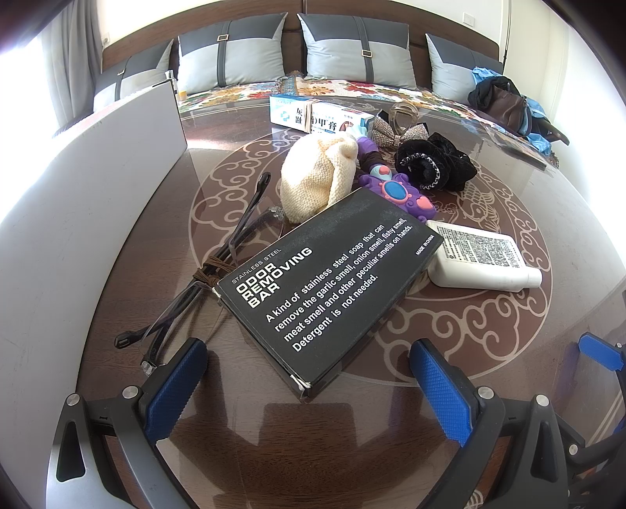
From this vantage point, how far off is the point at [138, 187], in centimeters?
17.0 cm.
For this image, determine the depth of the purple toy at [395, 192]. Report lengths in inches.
6.2 in.
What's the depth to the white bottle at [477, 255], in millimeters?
130 mm.
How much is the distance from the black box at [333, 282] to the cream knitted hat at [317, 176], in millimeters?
64 mm.
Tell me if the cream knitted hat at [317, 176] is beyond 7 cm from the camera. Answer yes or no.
Yes.
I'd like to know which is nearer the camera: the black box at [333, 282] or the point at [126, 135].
The black box at [333, 282].
